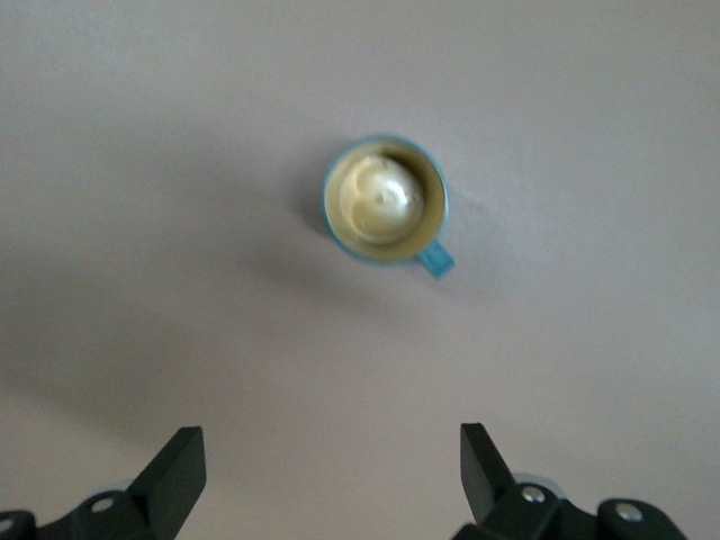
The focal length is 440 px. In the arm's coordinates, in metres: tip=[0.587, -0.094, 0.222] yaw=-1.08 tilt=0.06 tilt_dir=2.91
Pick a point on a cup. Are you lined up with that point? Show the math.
Cup: at (385, 201)
Where the gripper would land: (358, 299)
Gap right in the picture ≈ 0.023 m
Gap up in the picture ≈ 0.084 m
Picture right, in the arm's axes = (cos(yaw), sin(yaw)) = (cos(-1.08), sin(-1.08)) = (0.471, -0.882)
Picture up, in the arm's axes = (-sin(yaw), cos(yaw)) = (0.882, 0.471)
Move = gap right * picture right + gap up * picture up = 0.023 * (0.471, -0.882) + 0.084 * (0.882, 0.471) = (0.085, 0.019) m
Goal = tip + move = (0.587, -0.094) + (0.085, 0.019) = (0.672, -0.075) m
Distance to move = sqrt(0.085^2 + 0.019^2) = 0.087 m
Lined up (within 0.02 m)? 0.087 >= 0.02, so no
